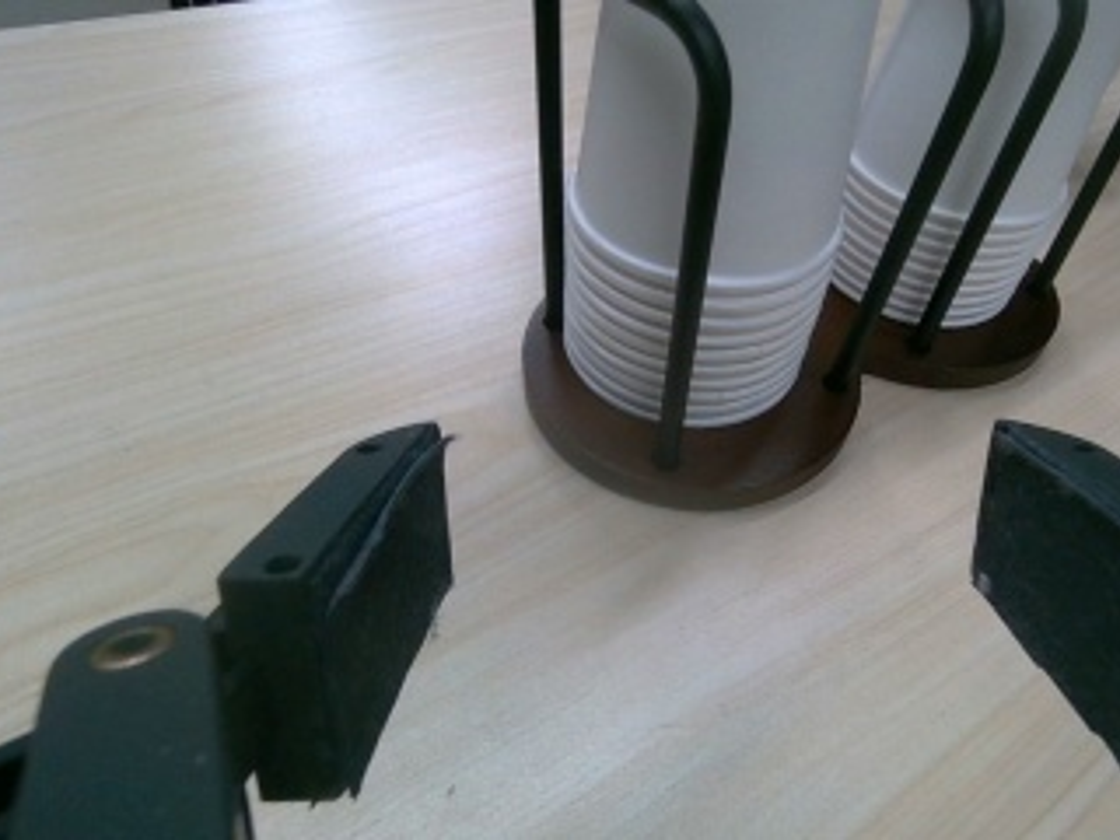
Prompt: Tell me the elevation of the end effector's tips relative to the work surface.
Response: 3.5 inches

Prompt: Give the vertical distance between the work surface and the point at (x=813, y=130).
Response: 3.9 inches

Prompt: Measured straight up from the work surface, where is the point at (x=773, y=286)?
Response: 2.5 inches

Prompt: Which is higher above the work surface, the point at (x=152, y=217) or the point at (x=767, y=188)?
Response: the point at (x=767, y=188)

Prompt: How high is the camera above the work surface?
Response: 6.9 inches

